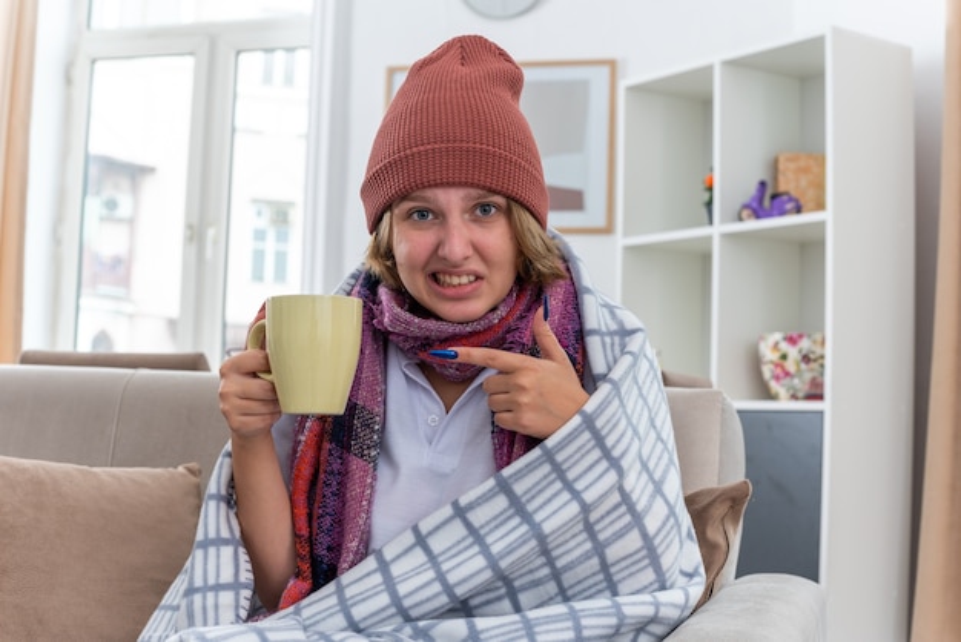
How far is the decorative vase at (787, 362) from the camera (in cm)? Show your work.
Edges: (791, 332), (791, 400)
Real span ≈ 17.2 cm
Apparent span = 400 − 332 = 68 px
Focal length ≈ 1240 px
Depth = focal length × real span ÷ apparent span = 1240 × 17.2 ÷ 68 = 313.6 cm
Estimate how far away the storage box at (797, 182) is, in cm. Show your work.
Edges: (802, 152), (802, 211)
Real span ≈ 15.5 cm
Apparent span = 211 − 152 = 59 px
Depth = focal length × real span ÷ apparent span = 1240 × 15.5 ÷ 59 = 325.8 cm
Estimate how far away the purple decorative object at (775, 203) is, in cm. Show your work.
Edges: (739, 213), (801, 206)
Real span ≈ 16.4 cm
Apparent span = √((801 − 739)² + (213 − 206)²) = 62 px
Depth = focal length × real span ÷ apparent span = 1240 × 16.4 ÷ 62 = 328.0 cm
